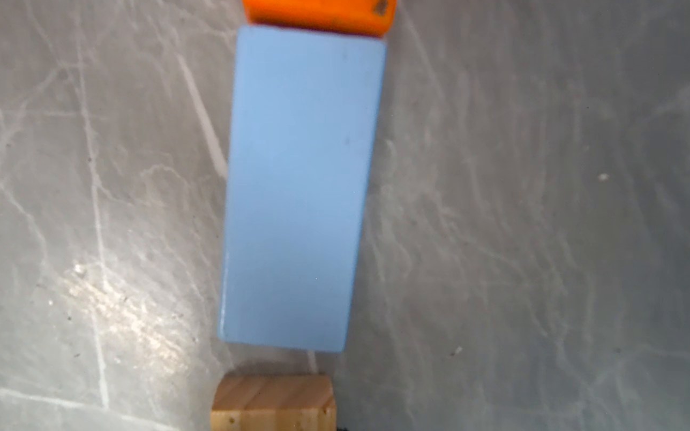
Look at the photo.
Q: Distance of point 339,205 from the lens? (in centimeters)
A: Roughly 7.6 cm
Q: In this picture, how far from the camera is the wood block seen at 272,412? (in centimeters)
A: Roughly 7.9 cm
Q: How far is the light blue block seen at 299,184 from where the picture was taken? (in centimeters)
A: Roughly 7.3 cm
